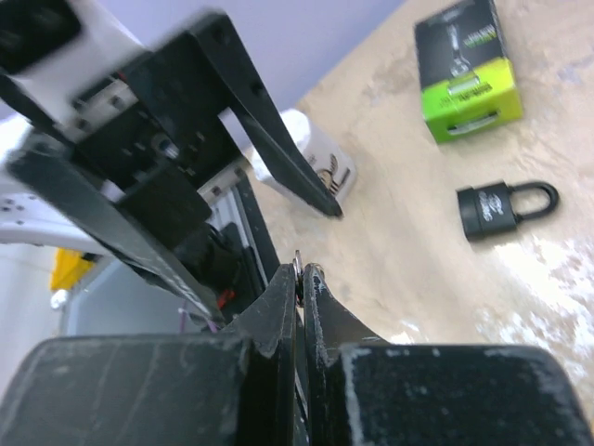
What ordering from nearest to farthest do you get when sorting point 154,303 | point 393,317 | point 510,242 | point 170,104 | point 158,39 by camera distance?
point 170,104 → point 510,242 → point 393,317 → point 158,39 → point 154,303

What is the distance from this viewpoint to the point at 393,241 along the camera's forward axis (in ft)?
1.45

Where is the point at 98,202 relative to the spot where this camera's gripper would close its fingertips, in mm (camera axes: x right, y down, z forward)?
(-96, -30, 22)

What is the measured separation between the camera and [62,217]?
43.9 centimetres

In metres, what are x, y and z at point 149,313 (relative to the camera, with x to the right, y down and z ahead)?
(-0.289, 0.159, 0.679)

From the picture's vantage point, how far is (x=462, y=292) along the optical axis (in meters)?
0.37

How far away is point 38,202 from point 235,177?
33.0 centimetres

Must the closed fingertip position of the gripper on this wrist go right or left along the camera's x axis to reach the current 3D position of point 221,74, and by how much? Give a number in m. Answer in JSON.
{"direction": "left", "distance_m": 0.042}

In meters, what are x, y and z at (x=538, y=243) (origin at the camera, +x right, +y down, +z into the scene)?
(0.224, 0.015, 0.346)

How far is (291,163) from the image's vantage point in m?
0.19

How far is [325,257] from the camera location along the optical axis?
0.49 m

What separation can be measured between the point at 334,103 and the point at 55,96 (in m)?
0.51

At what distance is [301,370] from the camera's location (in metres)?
0.43

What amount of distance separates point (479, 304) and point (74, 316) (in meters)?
0.90

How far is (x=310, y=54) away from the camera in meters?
0.67

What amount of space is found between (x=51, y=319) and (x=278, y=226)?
2.81 metres

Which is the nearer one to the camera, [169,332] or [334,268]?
[334,268]

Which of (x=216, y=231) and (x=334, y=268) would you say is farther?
(x=216, y=231)

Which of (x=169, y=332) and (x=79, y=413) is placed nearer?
(x=79, y=413)

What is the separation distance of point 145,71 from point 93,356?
186 mm

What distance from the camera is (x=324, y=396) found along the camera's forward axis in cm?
5.3

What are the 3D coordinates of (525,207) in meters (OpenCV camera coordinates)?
(0.224, -0.021, 0.366)

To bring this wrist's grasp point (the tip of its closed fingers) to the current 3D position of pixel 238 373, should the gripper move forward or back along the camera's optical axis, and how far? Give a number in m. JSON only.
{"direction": "back", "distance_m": 0.112}

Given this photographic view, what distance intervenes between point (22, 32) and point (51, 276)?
3.27m

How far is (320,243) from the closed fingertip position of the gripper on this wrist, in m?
0.36

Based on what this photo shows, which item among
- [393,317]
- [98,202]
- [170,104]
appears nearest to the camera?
[98,202]

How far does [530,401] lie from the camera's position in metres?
0.03
